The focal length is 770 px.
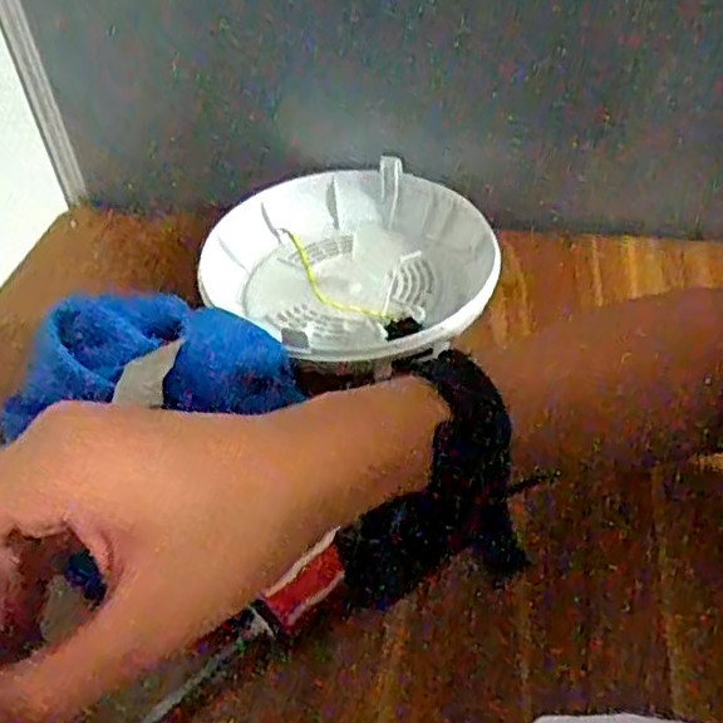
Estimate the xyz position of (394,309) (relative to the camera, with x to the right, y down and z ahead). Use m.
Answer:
(0.023, -0.036, 0.528)

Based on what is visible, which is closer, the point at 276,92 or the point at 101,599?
the point at 101,599

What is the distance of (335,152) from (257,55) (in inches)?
3.79

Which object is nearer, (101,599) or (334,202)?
(101,599)

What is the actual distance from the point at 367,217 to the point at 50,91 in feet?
0.91

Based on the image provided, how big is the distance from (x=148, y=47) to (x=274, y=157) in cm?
12.7

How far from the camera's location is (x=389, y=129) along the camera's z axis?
56.0cm

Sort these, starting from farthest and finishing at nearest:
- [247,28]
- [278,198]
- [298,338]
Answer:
[278,198], [247,28], [298,338]

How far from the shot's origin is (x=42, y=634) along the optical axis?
8.65 inches

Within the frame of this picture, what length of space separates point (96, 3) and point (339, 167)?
0.21m

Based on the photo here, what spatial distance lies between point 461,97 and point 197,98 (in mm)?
238

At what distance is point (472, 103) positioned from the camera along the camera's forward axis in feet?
1.57

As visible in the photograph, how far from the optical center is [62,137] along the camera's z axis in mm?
653

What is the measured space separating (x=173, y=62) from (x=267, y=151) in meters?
0.10

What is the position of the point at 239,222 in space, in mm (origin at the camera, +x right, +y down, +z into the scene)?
(-93, -105, 581)

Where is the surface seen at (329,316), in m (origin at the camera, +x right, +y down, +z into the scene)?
(-0.022, -0.031, 0.526)

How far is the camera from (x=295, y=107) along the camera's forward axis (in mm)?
589

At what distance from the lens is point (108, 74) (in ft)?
2.00

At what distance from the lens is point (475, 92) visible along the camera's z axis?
466mm

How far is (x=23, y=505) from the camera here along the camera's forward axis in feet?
0.69

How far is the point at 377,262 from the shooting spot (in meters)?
0.62

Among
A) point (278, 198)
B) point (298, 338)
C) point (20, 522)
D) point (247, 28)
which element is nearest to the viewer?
point (20, 522)
